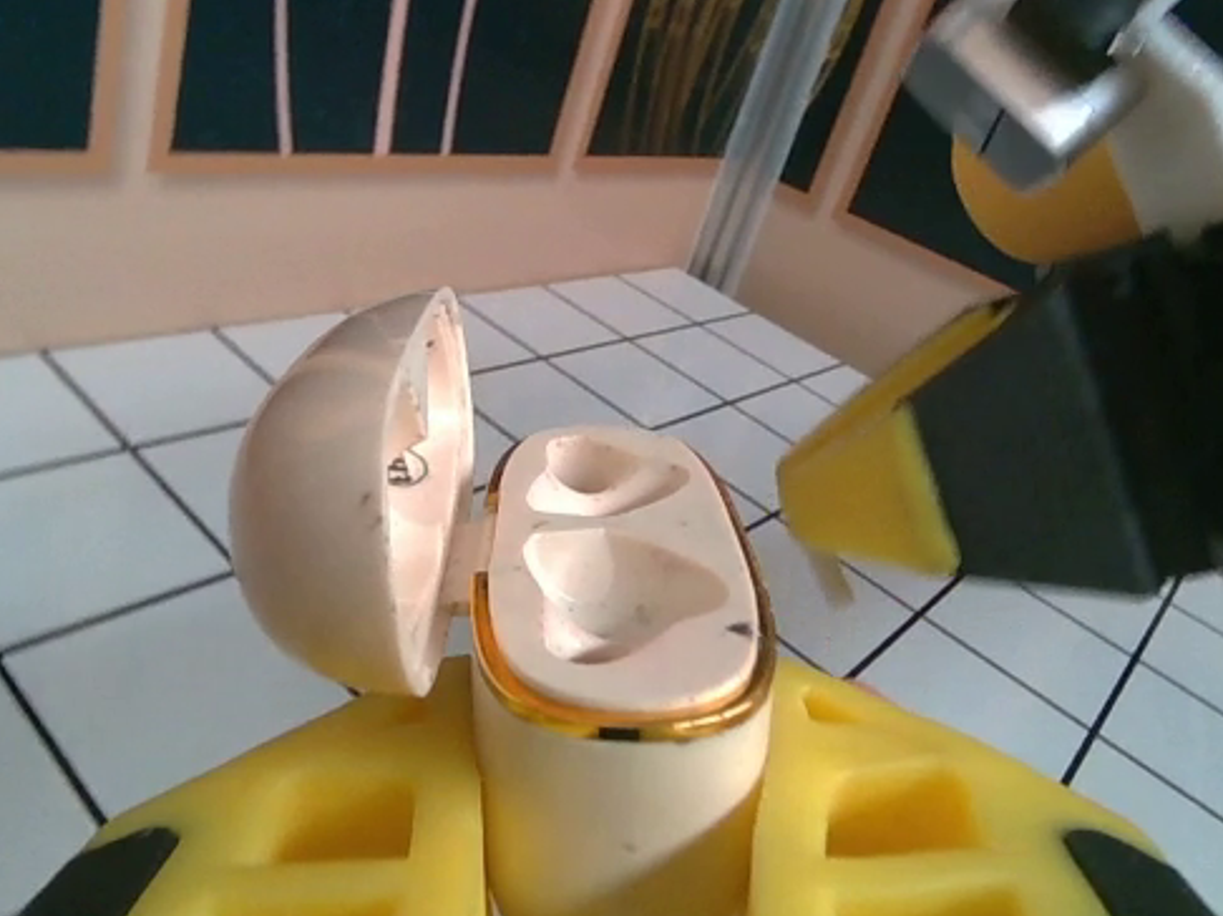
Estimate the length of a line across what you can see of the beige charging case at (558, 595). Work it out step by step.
True size ≈ 3.9 cm
Endpoints: (265, 404), (727, 705)
Size in pixels = √((727 - 265)² + (705 - 404)²) = 551 px
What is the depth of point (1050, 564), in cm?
18.3
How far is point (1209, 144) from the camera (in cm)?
18.9
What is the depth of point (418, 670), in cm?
7.1
